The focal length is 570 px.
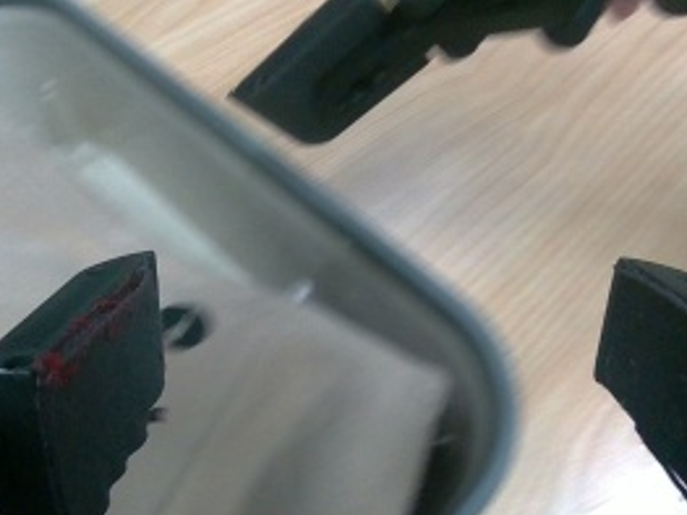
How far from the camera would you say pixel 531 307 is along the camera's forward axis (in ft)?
0.830

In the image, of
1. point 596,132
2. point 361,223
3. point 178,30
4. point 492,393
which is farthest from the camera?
point 178,30

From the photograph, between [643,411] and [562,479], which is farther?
[562,479]

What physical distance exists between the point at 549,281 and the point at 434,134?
100 mm

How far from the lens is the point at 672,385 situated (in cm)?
8.2

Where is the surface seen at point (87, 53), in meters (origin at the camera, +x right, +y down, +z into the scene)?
(-0.105, -0.084, 0.231)

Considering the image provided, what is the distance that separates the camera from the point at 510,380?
141 millimetres

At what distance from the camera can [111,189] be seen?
11.02 inches

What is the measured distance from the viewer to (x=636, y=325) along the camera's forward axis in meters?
0.090

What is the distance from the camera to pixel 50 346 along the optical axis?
66 millimetres

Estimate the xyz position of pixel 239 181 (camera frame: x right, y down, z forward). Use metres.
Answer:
(-0.036, -0.026, 0.193)

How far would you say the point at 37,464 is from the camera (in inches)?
2.51

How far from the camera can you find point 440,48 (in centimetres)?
11.4

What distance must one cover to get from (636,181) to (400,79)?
0.703 ft

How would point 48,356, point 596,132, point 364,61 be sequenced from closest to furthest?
1. point 48,356
2. point 364,61
3. point 596,132

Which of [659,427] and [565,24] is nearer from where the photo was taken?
[659,427]

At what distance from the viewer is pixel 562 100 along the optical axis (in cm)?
32.1

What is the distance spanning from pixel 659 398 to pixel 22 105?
0.283 m

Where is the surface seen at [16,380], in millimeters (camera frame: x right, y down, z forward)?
(-36, 14, 61)

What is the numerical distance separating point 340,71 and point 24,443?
0.090 meters

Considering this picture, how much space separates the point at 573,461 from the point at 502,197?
0.418ft

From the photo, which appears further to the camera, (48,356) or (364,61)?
(364,61)

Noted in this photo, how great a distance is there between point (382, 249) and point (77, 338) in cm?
10.4
